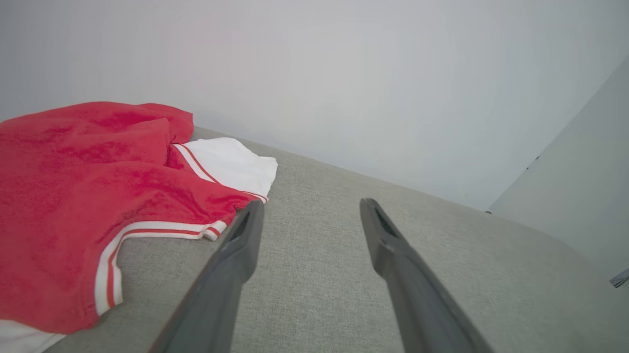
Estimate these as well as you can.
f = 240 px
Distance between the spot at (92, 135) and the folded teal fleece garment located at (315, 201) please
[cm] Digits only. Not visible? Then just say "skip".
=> skip
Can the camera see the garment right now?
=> yep
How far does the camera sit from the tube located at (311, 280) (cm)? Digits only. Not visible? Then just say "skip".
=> skip
